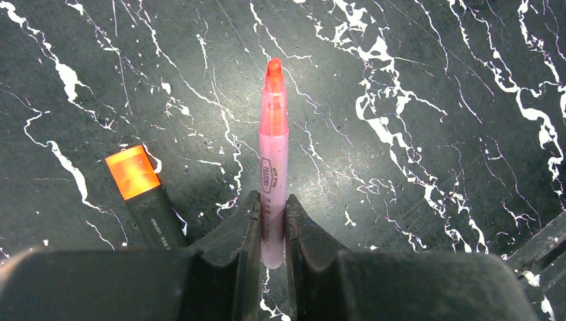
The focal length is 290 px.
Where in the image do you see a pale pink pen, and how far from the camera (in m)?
(273,154), 0.108 m

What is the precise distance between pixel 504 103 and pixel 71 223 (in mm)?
392

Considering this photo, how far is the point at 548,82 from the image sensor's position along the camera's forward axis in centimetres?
28.6

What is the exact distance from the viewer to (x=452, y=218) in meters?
0.27

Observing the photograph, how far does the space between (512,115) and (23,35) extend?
0.42 m

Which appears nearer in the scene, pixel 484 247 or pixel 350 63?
pixel 350 63

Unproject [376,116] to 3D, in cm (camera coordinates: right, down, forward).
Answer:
(8.6, -4.1, 25.3)

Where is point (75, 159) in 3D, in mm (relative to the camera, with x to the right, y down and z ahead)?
(-149, -3, 211)

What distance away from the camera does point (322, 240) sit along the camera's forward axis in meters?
0.09

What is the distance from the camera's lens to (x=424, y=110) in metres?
0.26

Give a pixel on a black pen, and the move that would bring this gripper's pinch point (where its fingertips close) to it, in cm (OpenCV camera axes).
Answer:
[143, 194], offset (-9.3, 0.4, 5.6)

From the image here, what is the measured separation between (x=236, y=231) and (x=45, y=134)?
197 mm

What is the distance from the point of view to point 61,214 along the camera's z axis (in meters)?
0.21

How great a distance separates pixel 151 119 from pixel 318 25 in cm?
15.6

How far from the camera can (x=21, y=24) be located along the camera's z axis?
0.20m

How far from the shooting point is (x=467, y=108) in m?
0.27

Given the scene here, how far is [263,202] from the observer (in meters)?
0.12

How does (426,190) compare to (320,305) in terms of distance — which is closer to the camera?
(320,305)

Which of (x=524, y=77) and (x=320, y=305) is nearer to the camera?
(x=320, y=305)
